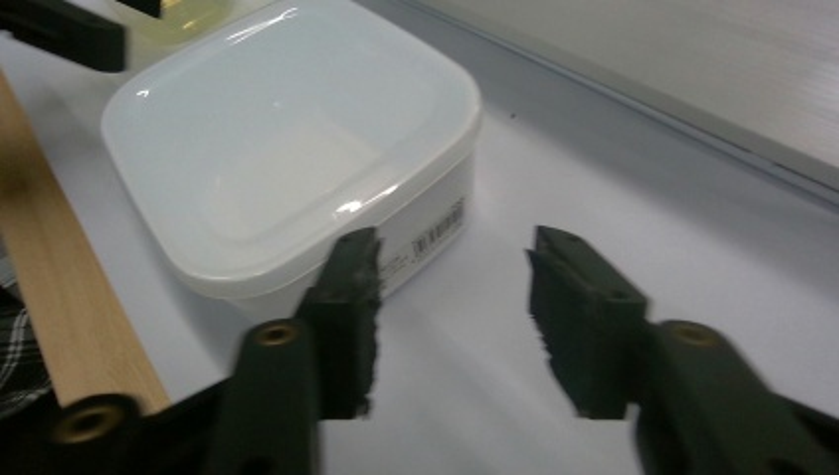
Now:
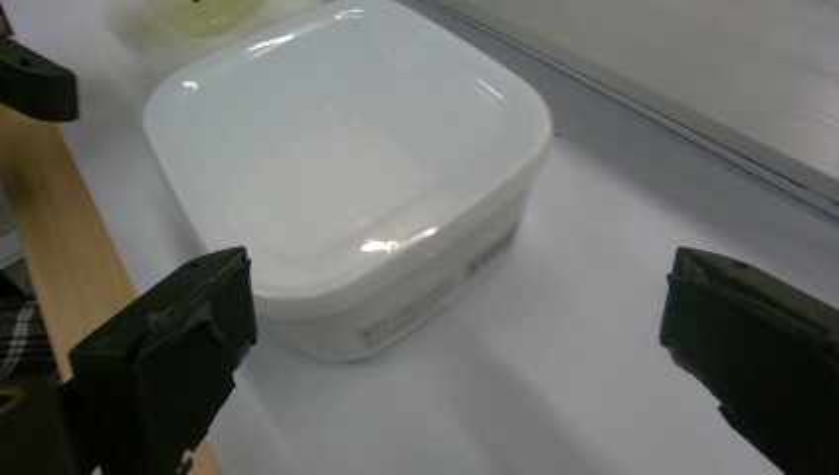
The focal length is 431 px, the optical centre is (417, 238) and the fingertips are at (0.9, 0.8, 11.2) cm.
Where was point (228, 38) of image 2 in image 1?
[186, 43]
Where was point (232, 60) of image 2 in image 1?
[183, 65]
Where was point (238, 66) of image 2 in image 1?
[189, 70]
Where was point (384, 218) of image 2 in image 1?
[332, 193]
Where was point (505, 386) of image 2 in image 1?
[453, 362]
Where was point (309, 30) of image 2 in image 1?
[256, 30]
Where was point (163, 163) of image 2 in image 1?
[121, 169]
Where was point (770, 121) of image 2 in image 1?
[708, 87]
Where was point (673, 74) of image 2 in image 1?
[618, 46]
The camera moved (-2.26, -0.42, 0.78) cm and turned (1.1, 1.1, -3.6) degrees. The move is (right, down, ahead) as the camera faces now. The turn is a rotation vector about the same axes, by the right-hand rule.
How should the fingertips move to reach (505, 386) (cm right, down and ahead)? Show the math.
Same point in image 1: (453, 362)
Lens distortion: small
Without the rotation = (453, 362) rotated by (-1.1, -1.1, 3.6) degrees = (437, 373)
Disparity in x = 437 − 505 = -68 px
Pixels from centre = 437 − 417 = 20 px
Depth = (focal length × move right − pixels from centre × move ahead) ÷ disparity = (431 × (-2.26) − 20 × 0.78) ÷ (-68) = (-974.06 − 15.6) ÷ (-68) = -989.66 ÷ (-68) = 14.6 cm
Right of the camera = (x − centre x) × depth ÷ focal length = (505 − 417) × 14.6 ÷ 431 = 3.0 cm
Down from the camera = (y − centre y) × depth ÷ focal length = (386 − 238) × 14.6 ÷ 431 = 5.0 cm
Offset = (right, down, depth) − fingertips = (3.0, 5.0, 14.6) − (0.9, 0.8, 11.2) = (2.1, 4.2, 3.4) cm
Between the fingers? no
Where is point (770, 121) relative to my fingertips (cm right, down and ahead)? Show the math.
Same point in image 1: (708, 87)
Lens distortion: small
Without the rotation = (708, 87) rotated by (-1.1, -1.1, 3.6) degrees = (703, 116)
Disparity in x = 703 − 770 = -67 px
Pixels from centre = 703 − 417 = 286 px
Depth = (focal length × move right − pixels from centre × move ahead) ÷ disparity = (431 × (-2.26) − 286 × 0.78) ÷ (-67) = (-974.06 − 223.08) ÷ (-67) = -1197.14 ÷ (-67) = 17.9 cm
Right of the camera = (x − centre x) × depth ÷ focal length = (770 − 417) × 17.9 ÷ 431 = 14.7 cm
Down from the camera = (y − centre y) × depth ÷ focal length = (121 − 238) × 17.9 ÷ 431 = -4.9 cm
Offset = (right, down, depth) − fingertips = (14.7, -4.9, 17.9) − (0.9, 0.8, 11.2) = (13.8, -5.7, 6.7) cm
Between the fingers? no
